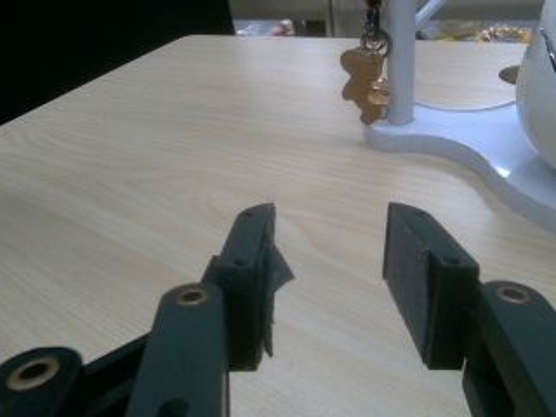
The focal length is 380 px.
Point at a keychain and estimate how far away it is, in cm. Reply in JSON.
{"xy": [362, 59], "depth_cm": 26.6}
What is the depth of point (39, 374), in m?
0.06
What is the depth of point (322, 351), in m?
0.18
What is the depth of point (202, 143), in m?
0.36
